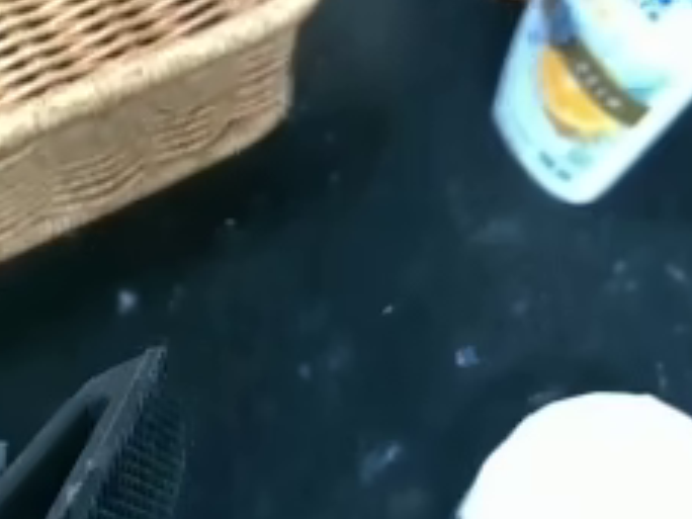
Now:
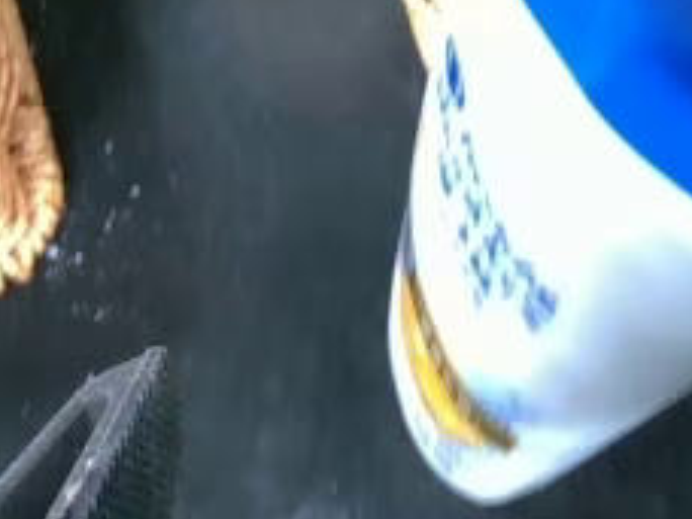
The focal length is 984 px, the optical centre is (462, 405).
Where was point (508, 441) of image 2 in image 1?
[638, 119]
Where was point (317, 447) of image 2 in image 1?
[482, 190]
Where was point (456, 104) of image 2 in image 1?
out of view
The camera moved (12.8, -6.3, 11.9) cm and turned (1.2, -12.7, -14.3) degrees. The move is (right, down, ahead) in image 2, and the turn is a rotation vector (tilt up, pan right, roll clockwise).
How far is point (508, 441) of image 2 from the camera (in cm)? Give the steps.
In image 1: (638, 119)
Lens distortion: small
Corrected for the turn = (638, 119) rotated by (-1.2, 12.7, 14.3) degrees = (942, 205)
Disparity in x = 942 - 508 = 434 px
Pixels from centre = 942 - 462 = 480 px
Depth = (focal length * move right - pixels from centre * move ahead) / disparity = (984 * 12.8 - 480 * 11.9) / 434 = (12595.2 - 5712) / 434 = 6883.2 / 434 = 15.9 cm
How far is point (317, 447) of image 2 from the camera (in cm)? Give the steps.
In image 1: (482, 190)
Lens distortion: small
Corrected for the turn = (482, 190) rotated by (-1.2, 12.7, 14.3) degrees = (755, 244)
Disparity in x = 755 - 317 = 438 px
Pixels from centre = 755 - 462 = 293 px
Depth = (focal length * move right - pixels from centre * move ahead) / disparity = (984 * 12.8 - 293 * 11.9) / 438 = (12595.2 - 3486.7) / 438 = 9108.5 / 438 = 20.8 cm
